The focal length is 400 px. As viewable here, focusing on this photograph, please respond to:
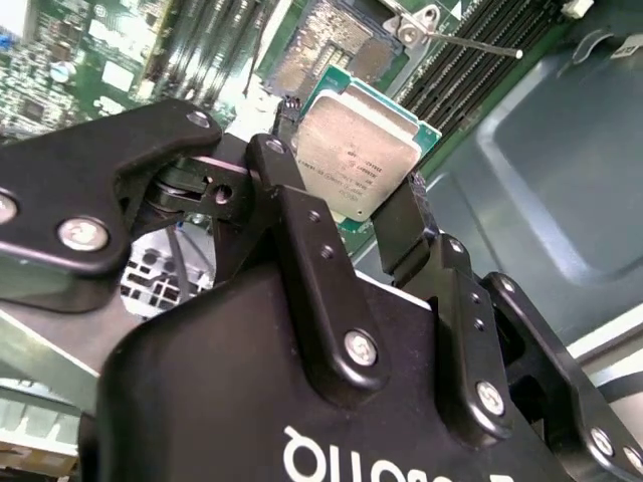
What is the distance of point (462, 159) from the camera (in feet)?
0.77

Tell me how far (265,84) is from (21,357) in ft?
0.61

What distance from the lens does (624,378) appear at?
0.900ft

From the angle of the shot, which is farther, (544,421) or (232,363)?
(544,421)

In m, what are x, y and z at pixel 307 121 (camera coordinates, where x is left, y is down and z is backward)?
(0.004, -0.040, -0.136)

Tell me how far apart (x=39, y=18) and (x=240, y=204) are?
0.17 meters

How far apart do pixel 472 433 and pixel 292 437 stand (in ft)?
0.11

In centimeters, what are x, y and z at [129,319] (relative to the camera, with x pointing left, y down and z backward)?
(3.2, 1.4, -6.7)

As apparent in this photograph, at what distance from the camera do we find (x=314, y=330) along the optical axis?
68 mm

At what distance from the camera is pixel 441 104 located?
0.735 feet

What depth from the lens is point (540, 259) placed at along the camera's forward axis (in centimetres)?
16.1

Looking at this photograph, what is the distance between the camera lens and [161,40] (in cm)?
19.9

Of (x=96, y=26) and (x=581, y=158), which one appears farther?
(x=96, y=26)

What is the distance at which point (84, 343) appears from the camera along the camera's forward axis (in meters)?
0.06

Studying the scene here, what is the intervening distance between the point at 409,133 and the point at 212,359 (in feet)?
0.37

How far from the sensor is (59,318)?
62mm

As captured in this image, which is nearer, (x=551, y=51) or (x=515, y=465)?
(x=515, y=465)

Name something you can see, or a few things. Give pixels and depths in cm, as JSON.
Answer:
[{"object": "cpu", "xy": [357, 151], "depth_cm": 14.3}]
